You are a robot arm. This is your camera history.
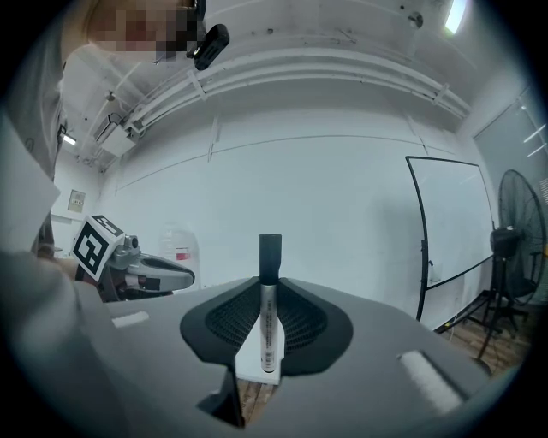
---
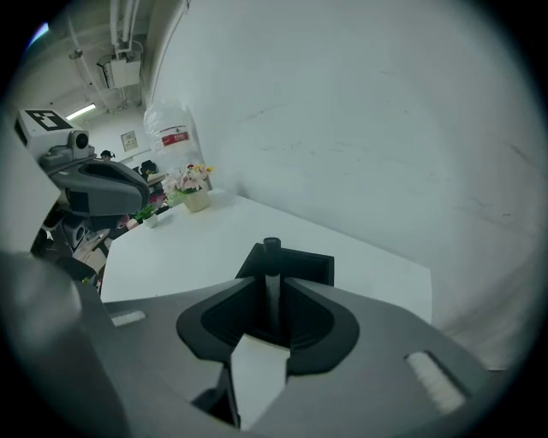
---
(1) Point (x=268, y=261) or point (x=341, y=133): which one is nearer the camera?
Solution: point (x=268, y=261)
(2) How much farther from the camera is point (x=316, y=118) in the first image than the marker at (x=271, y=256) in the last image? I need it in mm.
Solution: 1006 millimeters
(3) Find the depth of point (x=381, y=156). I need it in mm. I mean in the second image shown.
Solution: 205 millimeters
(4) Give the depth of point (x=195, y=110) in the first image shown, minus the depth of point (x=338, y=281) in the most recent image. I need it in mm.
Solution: 1306 millimeters
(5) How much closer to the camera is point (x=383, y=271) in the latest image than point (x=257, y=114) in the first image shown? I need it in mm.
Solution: 1037 millimeters
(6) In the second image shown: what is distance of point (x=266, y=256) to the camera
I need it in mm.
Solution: 97 millimeters
